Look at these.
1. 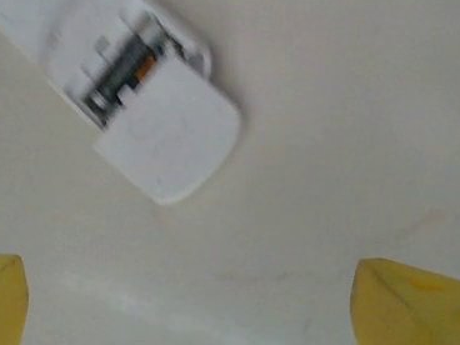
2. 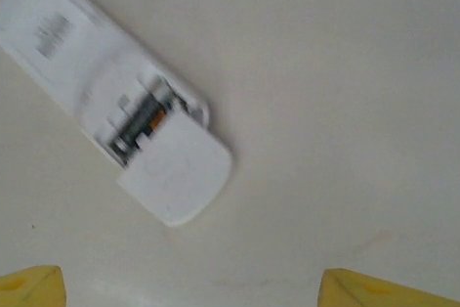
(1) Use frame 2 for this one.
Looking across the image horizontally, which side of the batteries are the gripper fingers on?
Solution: right
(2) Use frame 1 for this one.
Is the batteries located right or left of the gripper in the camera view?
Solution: left
